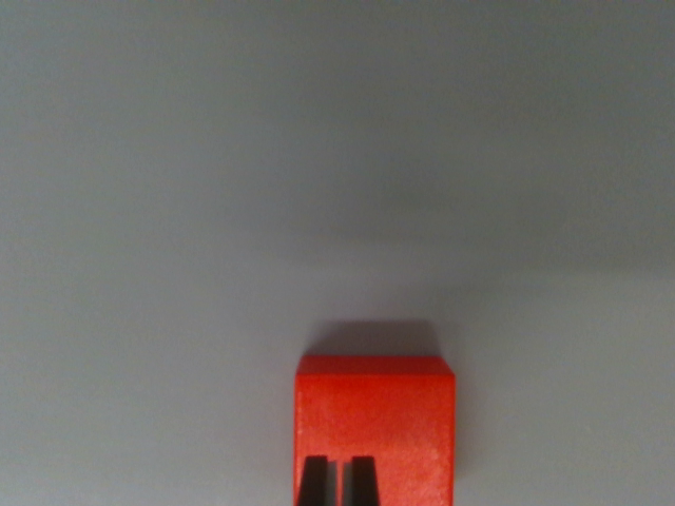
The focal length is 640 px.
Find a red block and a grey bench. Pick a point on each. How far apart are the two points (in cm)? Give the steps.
Red block: at (375, 422), depth ≈ 17.5 cm
Grey bench: at (211, 211), depth ≈ 19.0 cm
Difference across the image ≈ 7.5 cm
Depth difference = 19.0 - 17.5 = 1.5 cm
Straight-line distance = √(difference across the image² + depth difference²) = √(7.5² + 1.5²) = 7.6 cm
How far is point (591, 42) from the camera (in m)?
0.19
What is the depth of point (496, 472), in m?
0.20
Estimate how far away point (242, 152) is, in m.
0.19
